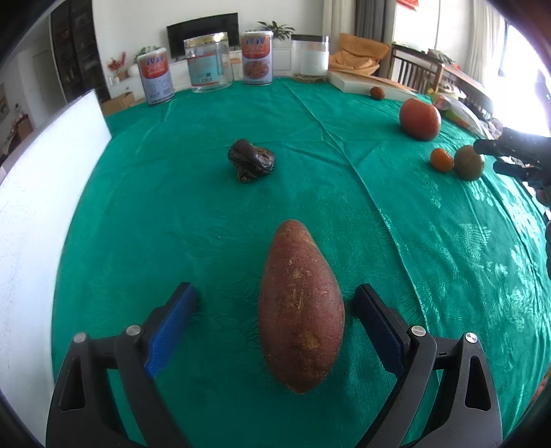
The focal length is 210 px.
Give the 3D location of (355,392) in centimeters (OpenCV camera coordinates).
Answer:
(4.2, 8.5, 7.9)

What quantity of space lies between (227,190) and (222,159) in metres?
0.04

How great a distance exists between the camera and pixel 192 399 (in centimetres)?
7.8

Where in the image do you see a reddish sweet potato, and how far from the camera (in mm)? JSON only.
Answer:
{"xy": [301, 307], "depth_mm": 74}

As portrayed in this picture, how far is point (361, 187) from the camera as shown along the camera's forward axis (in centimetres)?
16.8

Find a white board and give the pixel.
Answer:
(38, 207)

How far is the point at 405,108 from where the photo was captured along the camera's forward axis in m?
0.22

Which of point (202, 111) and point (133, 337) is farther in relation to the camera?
point (202, 111)

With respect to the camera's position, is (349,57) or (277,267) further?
(349,57)

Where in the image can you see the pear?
[469,162]

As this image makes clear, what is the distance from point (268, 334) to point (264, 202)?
0.338 ft

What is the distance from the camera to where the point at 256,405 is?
3.07 inches

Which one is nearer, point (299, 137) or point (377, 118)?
point (299, 137)

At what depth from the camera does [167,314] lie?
0.08 meters

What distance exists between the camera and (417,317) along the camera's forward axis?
0.10 metres

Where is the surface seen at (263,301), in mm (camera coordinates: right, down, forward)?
(-4, 30, 84)

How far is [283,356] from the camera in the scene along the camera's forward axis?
6.7 cm

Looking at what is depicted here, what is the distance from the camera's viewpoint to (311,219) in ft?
0.48

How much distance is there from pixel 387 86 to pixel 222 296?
19.50 inches

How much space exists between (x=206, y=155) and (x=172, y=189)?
54 mm
